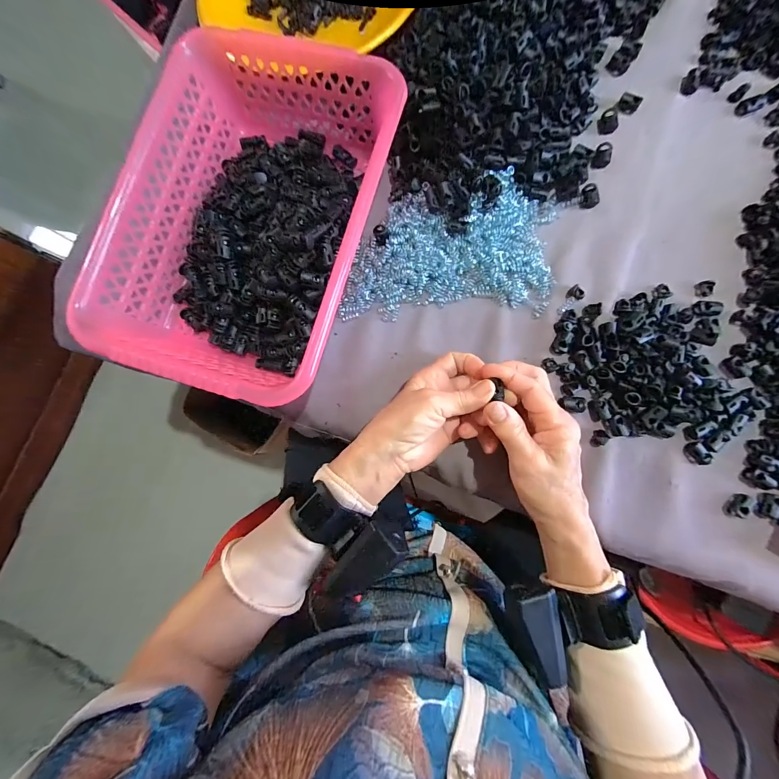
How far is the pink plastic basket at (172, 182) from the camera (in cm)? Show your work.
Opposite edges: (293, 37), (177, 381)
Actual size ~ 33.7 cm
Size in the image = sqrt((293 - 177)**2 + (381 - 37)**2) = 363 px
Focal length ~ 330 px
Depth = focal length * actual size / size in the image = 330 * 33.7 / 363 = 30.6 cm
